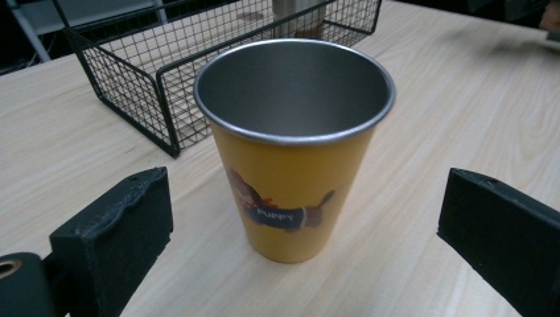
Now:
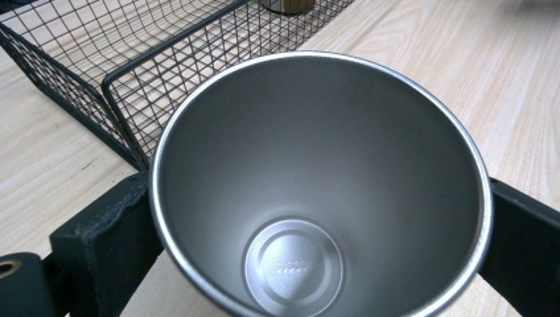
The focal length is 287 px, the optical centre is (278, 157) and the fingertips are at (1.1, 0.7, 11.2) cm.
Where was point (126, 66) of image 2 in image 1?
[180, 61]
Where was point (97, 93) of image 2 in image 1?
[151, 77]
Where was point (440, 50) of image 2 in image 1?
[423, 80]
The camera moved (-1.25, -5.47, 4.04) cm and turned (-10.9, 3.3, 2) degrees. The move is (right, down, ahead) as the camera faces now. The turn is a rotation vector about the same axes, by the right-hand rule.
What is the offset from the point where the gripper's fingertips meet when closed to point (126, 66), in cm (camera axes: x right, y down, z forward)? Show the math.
In image 1: (180, 61)
Lens distortion: small
Without the rotation = (180, 61) rotated by (10.9, -3.3, -2) degrees = (147, -4)
Disparity in y = -4 - 66 = -70 px
Pixels from centre = -4 - 157 = -161 px
Depth = (focal length * move down - pixels from centre * move ahead) / disparity = (287 * (-5.47) - (-161) * 4.04) / (-70) = (-1569.89 - (-650.44)) / (-70) = -919.45 / (-70) = 13.1 cm
Right of the camera = (x - centre x) * depth / focal length = (126 - 278) * 13.1 / 287 = -6.9 cm
Down from the camera = (y - centre y) * depth / focal length = (66 - 157) * 13.1 / 287 = -4.2 cm
Offset = (right, down, depth) - fingertips = (-6.9, -4.2, 13.1) - (1.1, 0.7, 11.2) = (-8.0, -4.9, 1.9) cm
Between the fingers? no
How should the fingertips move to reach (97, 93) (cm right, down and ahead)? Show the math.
In image 1: (151, 77)
Lens distortion: small
Without the rotation = (151, 77) rotated by (10.9, -3.3, -2) degrees = (116, 16)
Disparity in y = 16 - 93 = -77 px
Pixels from centre = 16 - 157 = -141 px
Depth = (focal length * move down - pixels from centre * move ahead) / disparity = (287 * (-5.47) - (-141) * 4.04) / (-77) = (-1569.89 - (-569.64)) / (-77) = -1000.25 / (-77) = 13.0 cm
Right of the camera = (x - centre x) * depth / focal length = (97 - 278) * 13.0 / 287 = -8.2 cm
Down from the camera = (y - centre y) * depth / focal length = (93 - 157) * 13.0 / 287 = -2.9 cm
Offset = (right, down, depth) - fingertips = (-8.2, -2.9, 13.0) - (1.1, 0.7, 11.2) = (-9.3, -3.6, 1.8) cm
Between the fingers? no
